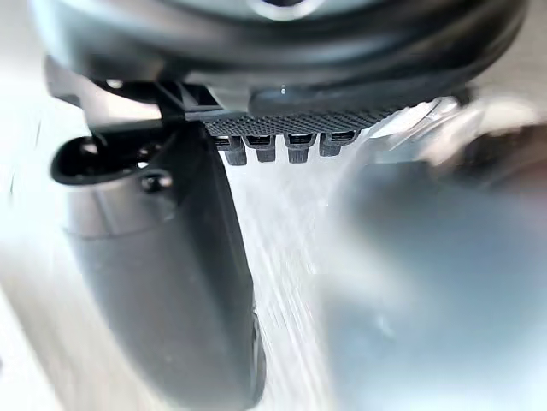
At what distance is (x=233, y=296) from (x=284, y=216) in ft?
1.988

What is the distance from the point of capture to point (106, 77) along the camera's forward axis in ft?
0.154

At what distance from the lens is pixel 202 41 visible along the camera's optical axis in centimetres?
4.2

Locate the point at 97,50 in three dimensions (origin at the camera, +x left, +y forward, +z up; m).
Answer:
(0.031, 0.044, 0.027)

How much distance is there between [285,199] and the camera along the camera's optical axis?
656mm

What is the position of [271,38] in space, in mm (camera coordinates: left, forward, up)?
(1, 43, 28)

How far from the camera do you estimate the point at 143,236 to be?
0.044m

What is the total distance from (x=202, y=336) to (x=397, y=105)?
0.224 feet

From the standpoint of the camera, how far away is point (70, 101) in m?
0.049

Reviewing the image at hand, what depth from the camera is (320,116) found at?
0.245 ft

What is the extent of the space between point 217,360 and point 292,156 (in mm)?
91

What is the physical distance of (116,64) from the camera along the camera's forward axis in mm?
45

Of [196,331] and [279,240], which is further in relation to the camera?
[279,240]

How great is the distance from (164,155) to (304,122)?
4.8cm

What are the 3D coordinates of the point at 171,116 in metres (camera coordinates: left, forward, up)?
(0.022, 0.053, 0.019)

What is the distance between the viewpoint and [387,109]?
0.063 m

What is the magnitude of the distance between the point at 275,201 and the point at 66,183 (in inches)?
24.63

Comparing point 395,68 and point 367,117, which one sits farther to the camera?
point 367,117

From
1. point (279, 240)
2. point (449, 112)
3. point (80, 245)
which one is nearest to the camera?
point (80, 245)

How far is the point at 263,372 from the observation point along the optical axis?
0.079 m

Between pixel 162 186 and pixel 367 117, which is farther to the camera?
pixel 367 117

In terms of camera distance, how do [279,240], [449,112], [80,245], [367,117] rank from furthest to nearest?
[279,240], [449,112], [367,117], [80,245]
